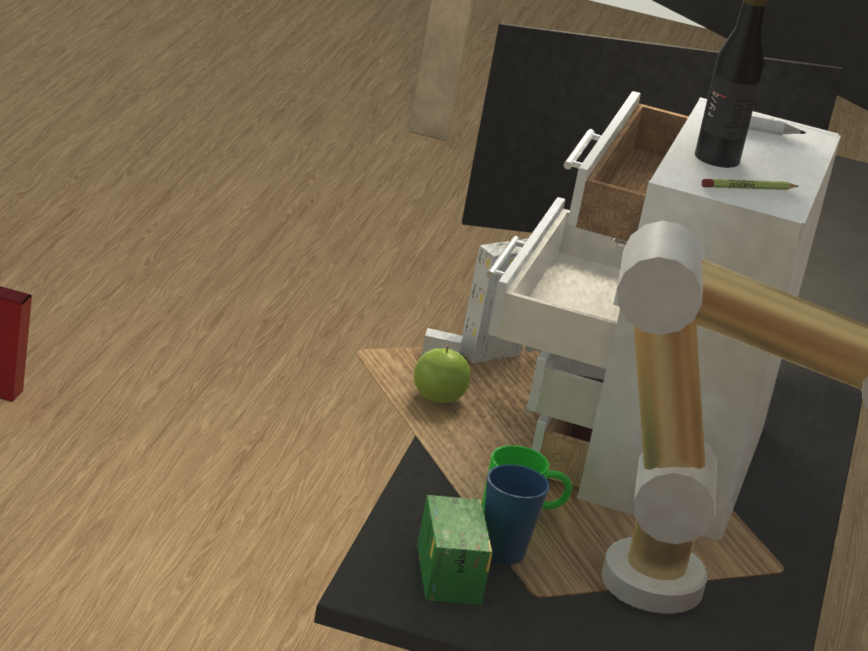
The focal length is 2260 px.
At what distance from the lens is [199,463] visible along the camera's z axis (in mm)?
4501

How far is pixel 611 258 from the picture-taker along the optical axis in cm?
323.0

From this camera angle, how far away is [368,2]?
7126 mm

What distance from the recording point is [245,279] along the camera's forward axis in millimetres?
5258

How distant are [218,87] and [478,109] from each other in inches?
29.45

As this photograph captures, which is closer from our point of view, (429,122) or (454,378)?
(454,378)

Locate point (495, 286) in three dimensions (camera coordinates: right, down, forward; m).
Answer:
(0.089, -0.056, 3.272)

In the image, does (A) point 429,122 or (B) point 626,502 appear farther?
(A) point 429,122

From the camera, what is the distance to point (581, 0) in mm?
7490

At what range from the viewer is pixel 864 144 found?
6.723 m

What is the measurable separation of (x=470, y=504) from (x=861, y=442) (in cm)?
240.2

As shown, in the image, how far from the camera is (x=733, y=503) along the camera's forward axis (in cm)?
303.2

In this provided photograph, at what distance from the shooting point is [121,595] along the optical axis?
4056mm

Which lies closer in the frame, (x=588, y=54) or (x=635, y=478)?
(x=635, y=478)

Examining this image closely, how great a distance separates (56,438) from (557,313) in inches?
71.44

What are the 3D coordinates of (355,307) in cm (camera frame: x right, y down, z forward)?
(-18.1, -4.2, 522.3)

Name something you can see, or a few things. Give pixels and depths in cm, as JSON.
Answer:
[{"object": "box", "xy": [453, 550], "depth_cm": 272.5}, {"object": "pencil", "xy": [747, 184], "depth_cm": 284.7}]

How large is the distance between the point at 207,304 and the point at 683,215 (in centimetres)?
243.6
